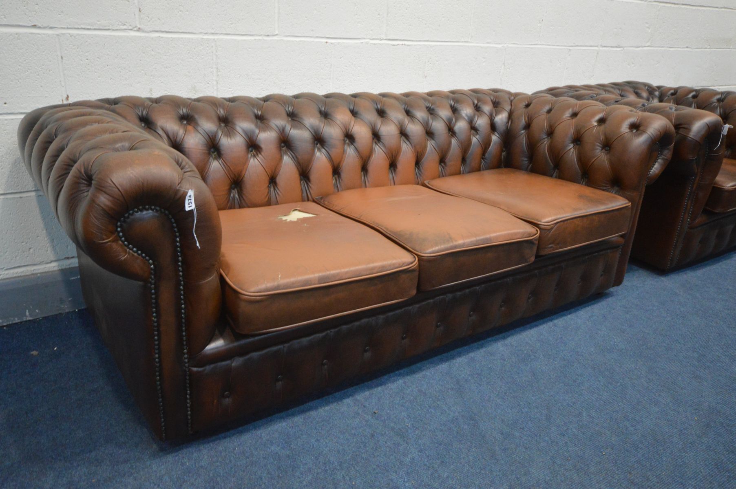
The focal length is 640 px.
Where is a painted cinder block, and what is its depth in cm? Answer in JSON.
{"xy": [138, 66], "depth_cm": 186.3}
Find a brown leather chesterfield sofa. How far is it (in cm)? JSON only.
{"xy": [328, 231], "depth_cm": 162.9}
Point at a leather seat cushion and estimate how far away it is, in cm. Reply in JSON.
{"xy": [441, 231], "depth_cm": 166.4}
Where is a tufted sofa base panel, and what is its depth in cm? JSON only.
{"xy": [386, 338], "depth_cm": 162.3}
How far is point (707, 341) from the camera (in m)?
1.960
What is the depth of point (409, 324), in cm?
165.6
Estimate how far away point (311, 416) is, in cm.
154.8
